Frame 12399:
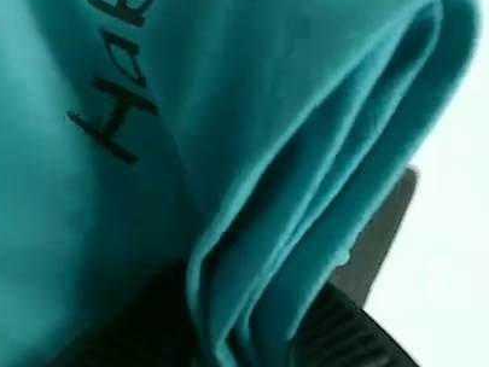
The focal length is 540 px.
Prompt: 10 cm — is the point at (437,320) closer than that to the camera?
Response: Nope

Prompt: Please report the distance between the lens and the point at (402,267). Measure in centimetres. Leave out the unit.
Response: 28.2

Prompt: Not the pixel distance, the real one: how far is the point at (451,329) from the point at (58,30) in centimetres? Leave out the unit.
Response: 24.8

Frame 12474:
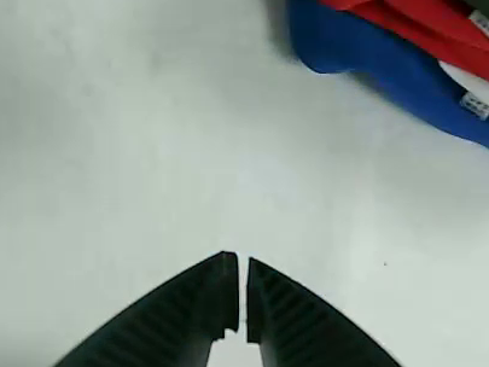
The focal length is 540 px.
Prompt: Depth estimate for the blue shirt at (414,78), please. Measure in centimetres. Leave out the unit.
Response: 22.1

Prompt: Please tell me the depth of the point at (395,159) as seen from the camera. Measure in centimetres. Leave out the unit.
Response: 24.6

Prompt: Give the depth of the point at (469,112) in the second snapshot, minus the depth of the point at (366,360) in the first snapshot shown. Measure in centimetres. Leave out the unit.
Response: 13.3

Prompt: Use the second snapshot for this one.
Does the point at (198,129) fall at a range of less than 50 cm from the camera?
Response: Yep

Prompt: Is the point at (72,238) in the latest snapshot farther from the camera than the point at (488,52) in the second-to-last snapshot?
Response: Nope

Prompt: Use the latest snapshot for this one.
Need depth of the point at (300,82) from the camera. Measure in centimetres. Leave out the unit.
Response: 24.3

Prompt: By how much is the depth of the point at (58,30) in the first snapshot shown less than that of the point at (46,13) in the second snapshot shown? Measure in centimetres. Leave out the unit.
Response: 9.1

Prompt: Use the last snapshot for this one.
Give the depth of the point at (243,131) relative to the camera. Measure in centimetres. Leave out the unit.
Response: 24.2

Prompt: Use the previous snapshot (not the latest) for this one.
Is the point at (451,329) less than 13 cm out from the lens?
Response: Nope

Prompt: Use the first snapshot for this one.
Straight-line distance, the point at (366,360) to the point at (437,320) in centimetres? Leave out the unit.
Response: 21.7

